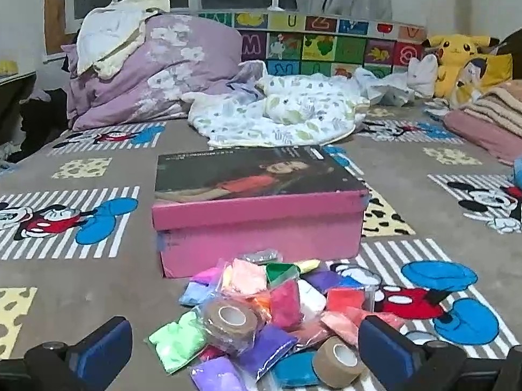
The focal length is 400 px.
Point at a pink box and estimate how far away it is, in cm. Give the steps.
Pixel: (221, 203)
Edges: (152, 218), (369, 196)
Apparent size = sqrt((369 - 152)^2 + (218 - 196)^2) = 218 px
Real size: about 29.3 cm
Depth = focal length * real size / apparent size = 400 * 29.3 / 218 = 53.8 cm
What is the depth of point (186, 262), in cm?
53.9
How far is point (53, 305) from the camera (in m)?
0.48
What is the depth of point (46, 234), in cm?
64.8
